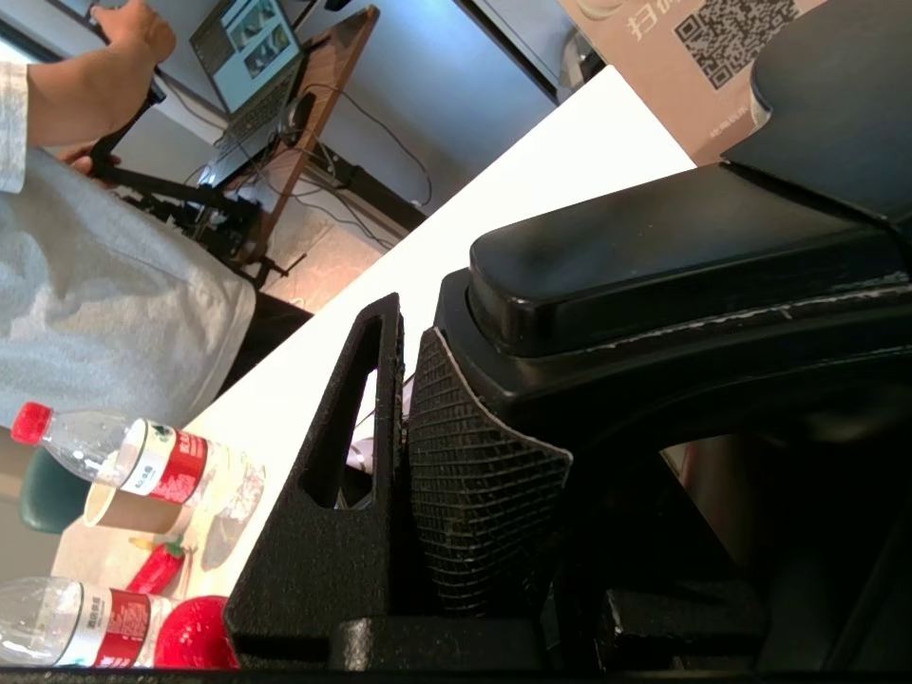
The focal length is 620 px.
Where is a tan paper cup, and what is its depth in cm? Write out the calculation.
Pixel: (120, 509)
Opposite edges: (86, 502), (177, 525)
Size in pixels = √((177 - 86)² + (525 - 502)²) = 94 px
True size ≈ 10.1 cm
Distance = focal length · true size / size in pixels = 620 · 10.1 / 94 = 66.6 cm
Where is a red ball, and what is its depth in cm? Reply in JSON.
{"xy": [192, 639], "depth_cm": 44.8}
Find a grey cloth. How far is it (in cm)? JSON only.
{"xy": [2, 293], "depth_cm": 75.7}
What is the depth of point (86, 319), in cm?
79.9
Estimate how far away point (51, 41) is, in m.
1.439
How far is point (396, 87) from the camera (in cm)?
165.7
